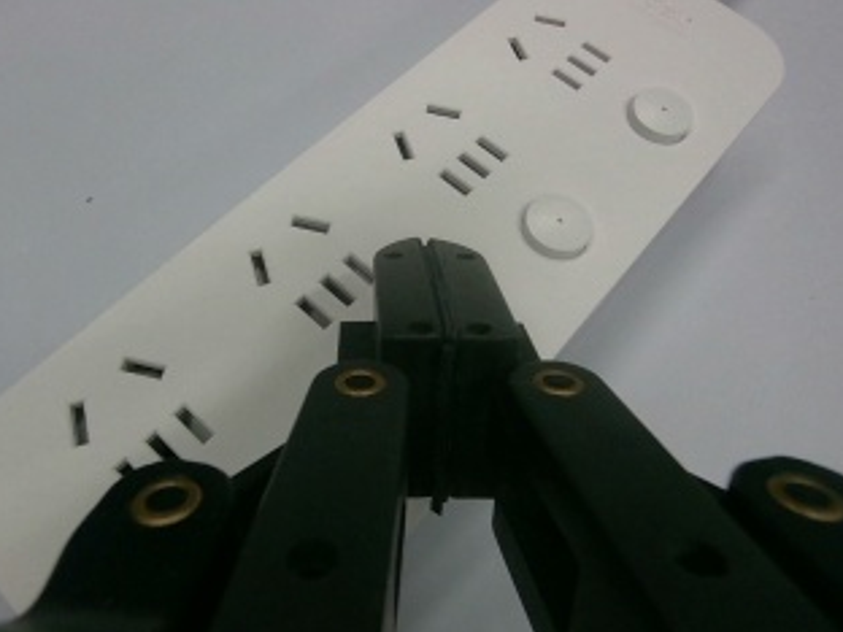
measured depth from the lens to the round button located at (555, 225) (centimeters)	12.1
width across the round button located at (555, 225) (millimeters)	15
